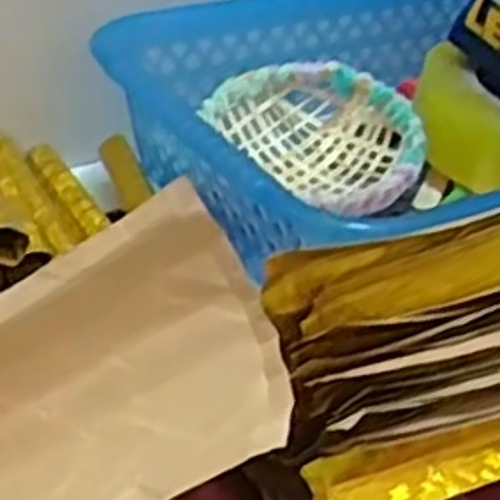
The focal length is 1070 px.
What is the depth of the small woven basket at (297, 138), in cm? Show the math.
Edges: (254, 69), (409, 195)
Real size ≈ 11.0 cm
Size in pixels = √((409 - 254)² + (195 - 69)²) = 200 px
Distance = focal length · real size / size in pixels = 1070 · 11.0 / 200 = 58.9 cm
